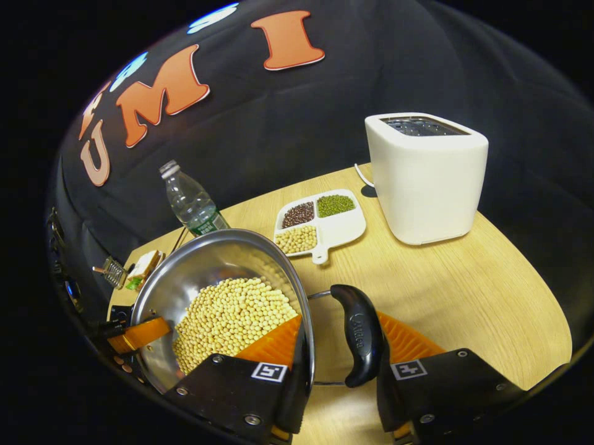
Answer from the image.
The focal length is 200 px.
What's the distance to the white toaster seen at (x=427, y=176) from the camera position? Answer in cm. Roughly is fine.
Close to 15cm.

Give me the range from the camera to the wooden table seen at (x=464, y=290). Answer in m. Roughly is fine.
The wooden table seen at (x=464, y=290) sits about 0.14m away.

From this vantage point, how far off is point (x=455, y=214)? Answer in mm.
The depth is 163mm.

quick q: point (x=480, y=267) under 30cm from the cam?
Yes.

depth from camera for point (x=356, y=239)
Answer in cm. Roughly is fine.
That's 27cm.

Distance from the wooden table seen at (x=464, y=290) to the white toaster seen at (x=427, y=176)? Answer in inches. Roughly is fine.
About 6in.

